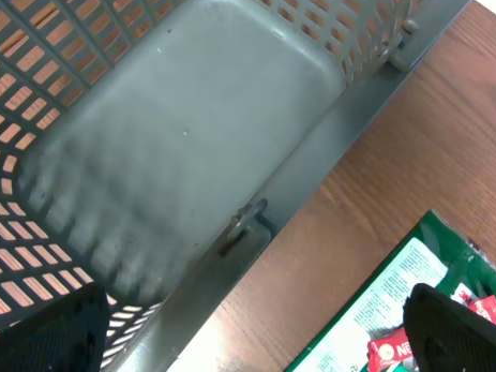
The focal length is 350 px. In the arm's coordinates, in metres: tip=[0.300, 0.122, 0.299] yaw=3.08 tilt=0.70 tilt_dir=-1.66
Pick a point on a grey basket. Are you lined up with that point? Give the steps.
Grey basket: at (129, 183)
Spot straight below the gripper: (245, 274)
Error right in the image ~ -0.136 m
Error up in the image ~ 0.100 m
Image right, in the arm's axes = (cos(yaw), sin(yaw)) = (cos(3.08), sin(3.08)) = (-0.998, 0.062)
Image up, in the arm's axes = (-sin(yaw), cos(yaw)) = (-0.062, -0.998)
Move = error right * image right + error up * image up = -0.136 * (-0.998, 0.062) + 0.100 * (-0.062, -0.998) = (0.130, -0.108) m
Target = tip + move = (0.300, 0.122) + (0.130, -0.108) = (0.430, 0.014) m
Distance to move = sqrt(0.130**2 + (-0.108)**2) = 0.169 m
Lined up (within 0.02 m)? 0.169 >= 0.02, so no
